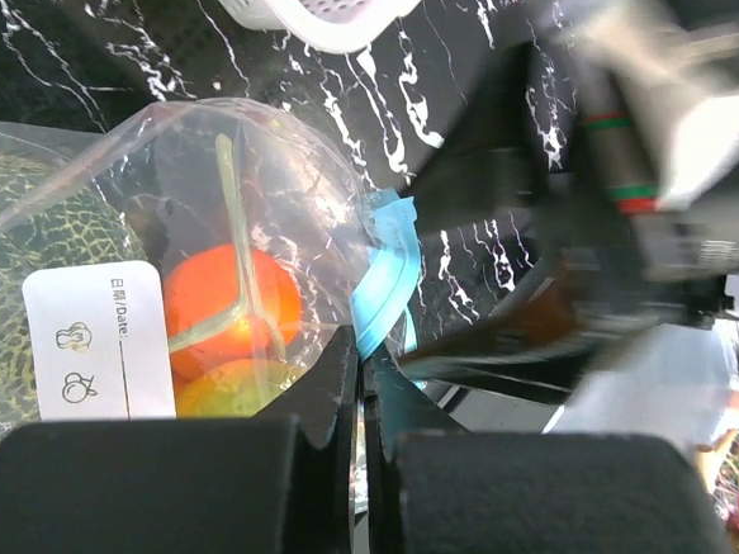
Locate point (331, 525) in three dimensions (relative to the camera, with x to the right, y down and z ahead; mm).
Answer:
(-5, 30, 59)

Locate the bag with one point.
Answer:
(214,181)

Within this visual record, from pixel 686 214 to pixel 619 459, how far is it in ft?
0.450

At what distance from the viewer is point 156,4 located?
0.934 ft

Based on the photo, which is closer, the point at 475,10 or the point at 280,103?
the point at 280,103

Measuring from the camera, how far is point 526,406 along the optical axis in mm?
520

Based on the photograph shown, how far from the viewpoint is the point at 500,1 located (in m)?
0.455

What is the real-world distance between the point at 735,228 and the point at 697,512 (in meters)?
0.149

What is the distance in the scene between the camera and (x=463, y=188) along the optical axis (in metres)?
0.212

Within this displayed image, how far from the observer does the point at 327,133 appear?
35.9 cm

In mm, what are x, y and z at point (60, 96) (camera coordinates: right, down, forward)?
(-166, -96, 261)

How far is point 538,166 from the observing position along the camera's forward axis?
0.642 ft

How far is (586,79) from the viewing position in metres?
0.146

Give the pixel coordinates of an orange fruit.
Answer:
(227, 302)

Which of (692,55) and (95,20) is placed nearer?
(692,55)

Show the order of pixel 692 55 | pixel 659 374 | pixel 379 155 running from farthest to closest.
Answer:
1. pixel 659 374
2. pixel 379 155
3. pixel 692 55

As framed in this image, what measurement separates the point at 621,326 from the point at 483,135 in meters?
0.091

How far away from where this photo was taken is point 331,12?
269mm

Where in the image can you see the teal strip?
[385,277]

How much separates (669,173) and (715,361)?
887 millimetres

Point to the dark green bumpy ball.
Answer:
(24, 257)
